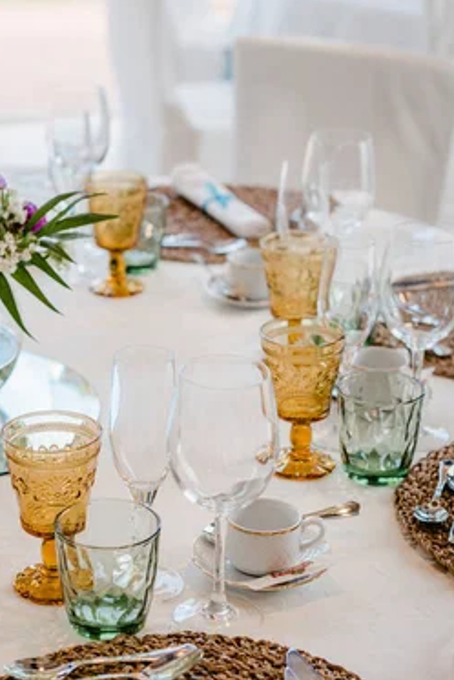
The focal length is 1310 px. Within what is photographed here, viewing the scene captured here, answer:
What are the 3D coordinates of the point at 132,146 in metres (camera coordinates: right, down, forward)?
(-0.30, -0.61, 4.21)

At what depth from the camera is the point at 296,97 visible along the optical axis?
2.76m

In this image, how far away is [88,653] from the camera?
3.48 feet

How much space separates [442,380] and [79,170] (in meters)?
0.74

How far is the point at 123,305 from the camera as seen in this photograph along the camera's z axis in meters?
1.88

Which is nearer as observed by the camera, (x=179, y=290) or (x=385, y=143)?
(x=179, y=290)

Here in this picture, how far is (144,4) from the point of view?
3.75m

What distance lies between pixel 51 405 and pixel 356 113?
136 centimetres

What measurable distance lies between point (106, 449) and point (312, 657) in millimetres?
455

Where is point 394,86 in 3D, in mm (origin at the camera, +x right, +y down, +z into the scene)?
(335, -505, 2660)

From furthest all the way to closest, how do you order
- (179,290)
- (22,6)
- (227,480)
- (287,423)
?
1. (22,6)
2. (179,290)
3. (287,423)
4. (227,480)

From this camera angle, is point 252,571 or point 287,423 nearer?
point 252,571

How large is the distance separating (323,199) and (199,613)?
966mm

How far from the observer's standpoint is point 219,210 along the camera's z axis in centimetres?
216

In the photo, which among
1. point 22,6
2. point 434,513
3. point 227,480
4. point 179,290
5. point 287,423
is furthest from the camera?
point 22,6

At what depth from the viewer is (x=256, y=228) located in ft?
6.88

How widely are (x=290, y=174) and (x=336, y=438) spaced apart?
2.93 ft

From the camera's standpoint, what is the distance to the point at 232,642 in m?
1.09

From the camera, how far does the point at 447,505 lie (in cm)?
132

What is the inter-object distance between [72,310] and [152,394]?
2.27ft

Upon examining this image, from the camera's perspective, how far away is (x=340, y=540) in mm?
1277

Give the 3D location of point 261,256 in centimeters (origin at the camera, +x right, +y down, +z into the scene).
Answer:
(5, -12, 183)
